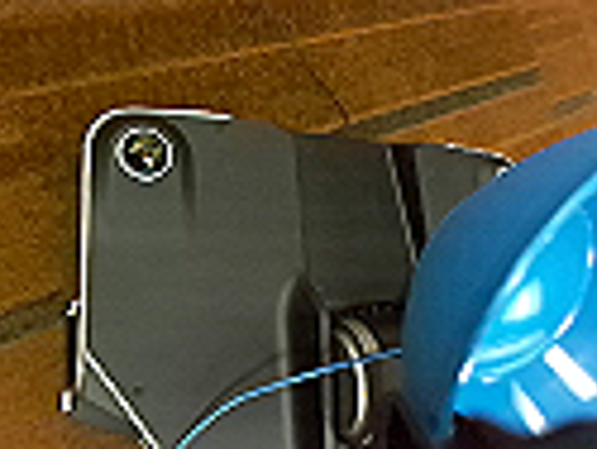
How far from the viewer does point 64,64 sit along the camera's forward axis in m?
0.737

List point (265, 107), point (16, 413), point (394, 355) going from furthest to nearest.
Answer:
point (265, 107), point (16, 413), point (394, 355)

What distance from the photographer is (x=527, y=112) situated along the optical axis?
1148mm

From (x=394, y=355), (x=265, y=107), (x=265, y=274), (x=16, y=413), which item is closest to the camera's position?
(x=394, y=355)

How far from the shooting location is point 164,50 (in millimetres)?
797

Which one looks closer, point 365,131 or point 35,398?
point 35,398

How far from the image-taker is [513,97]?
1.131m

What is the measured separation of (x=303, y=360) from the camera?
0.459 metres

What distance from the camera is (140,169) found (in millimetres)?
466

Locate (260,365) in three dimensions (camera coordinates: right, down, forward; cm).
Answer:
(-3.9, 14.7, 45.5)

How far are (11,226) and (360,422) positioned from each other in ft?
1.939

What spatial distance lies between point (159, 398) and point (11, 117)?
0.534m

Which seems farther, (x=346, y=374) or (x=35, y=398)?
(x=35, y=398)

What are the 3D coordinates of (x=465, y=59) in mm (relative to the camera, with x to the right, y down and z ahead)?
(427, -421, 1073)

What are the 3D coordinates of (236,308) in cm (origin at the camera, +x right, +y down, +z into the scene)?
(-6.5, 8.9, 46.5)

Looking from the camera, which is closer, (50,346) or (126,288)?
(126,288)

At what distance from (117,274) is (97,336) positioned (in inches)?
2.36

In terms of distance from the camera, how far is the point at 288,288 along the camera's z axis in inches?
19.10

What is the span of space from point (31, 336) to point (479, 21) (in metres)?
1.193

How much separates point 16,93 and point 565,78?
1342 mm

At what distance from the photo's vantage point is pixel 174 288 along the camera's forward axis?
0.454 meters

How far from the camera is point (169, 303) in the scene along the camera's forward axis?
44.9cm
